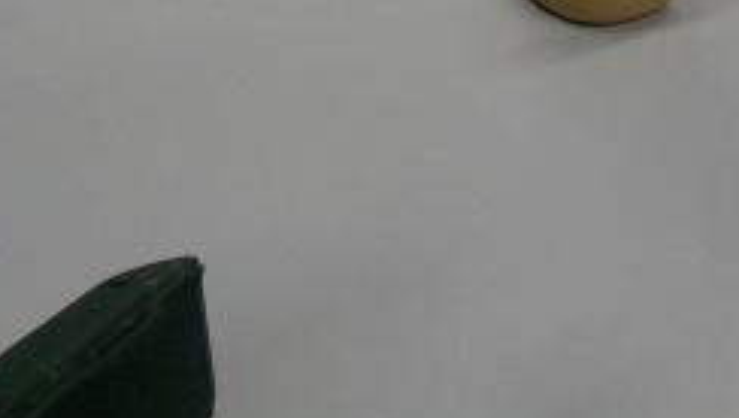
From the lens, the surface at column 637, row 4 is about 0.304 m away.
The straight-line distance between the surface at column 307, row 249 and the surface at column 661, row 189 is 0.123 m.
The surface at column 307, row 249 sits 0.198 m from the camera.
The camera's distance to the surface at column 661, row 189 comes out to 0.219 m.
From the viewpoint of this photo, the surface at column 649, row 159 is 0.233 m away.
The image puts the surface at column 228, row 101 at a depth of 0.257 m.
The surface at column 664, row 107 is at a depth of 0.260 m.
